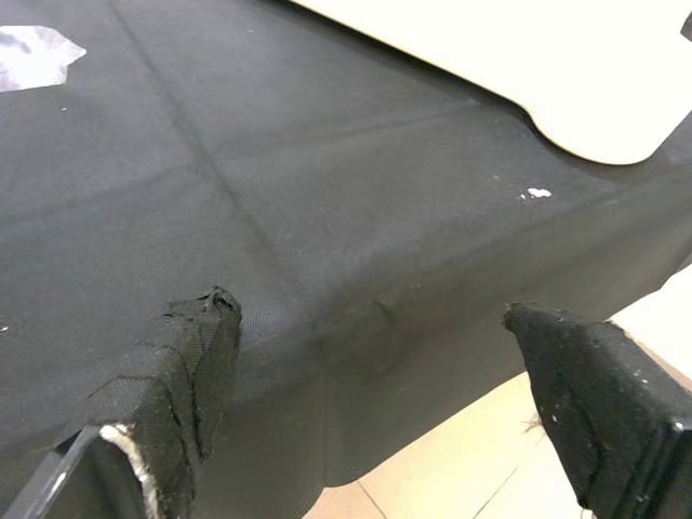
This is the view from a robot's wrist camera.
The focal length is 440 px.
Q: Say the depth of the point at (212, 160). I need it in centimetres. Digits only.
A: 17.8
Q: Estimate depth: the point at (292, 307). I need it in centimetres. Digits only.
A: 14.0
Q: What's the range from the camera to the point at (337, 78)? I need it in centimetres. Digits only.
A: 23.5
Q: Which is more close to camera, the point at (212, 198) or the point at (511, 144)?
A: point at (212, 198)
